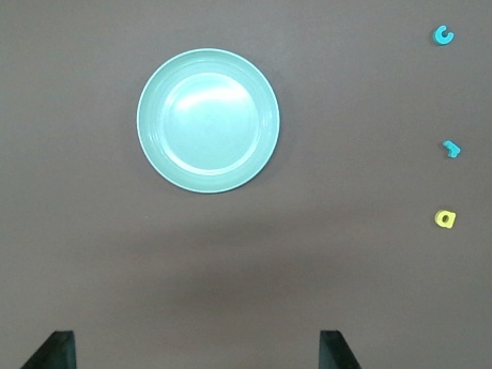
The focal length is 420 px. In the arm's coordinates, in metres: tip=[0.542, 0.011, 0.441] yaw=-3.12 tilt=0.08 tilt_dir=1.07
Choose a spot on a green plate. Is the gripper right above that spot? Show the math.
Green plate: pixel (209, 121)
Where the gripper would land: (229, 179)
Gap right in the picture ~ -0.028 m
Gap up in the picture ~ 0.082 m
Picture right, in the arm's axes = (cos(yaw), sin(yaw)) = (cos(-3.12), sin(-3.12)) = (-1.000, -0.022)
Picture up, in the arm's axes = (-sin(yaw), cos(yaw)) = (0.022, -1.000)
Move = gap right * picture right + gap up * picture up = -0.028 * (-1.000, -0.022) + 0.082 * (0.022, -1.000) = (0.030, -0.081) m
New position = tip + move = (0.542, 0.011) + (0.030, -0.081) = (0.572, -0.070) m
Length of the move = sqrt(0.030**2 + (-0.081)**2) = 0.086 m
Lined up (within 0.02 m)? 0.086 >= 0.02, so no
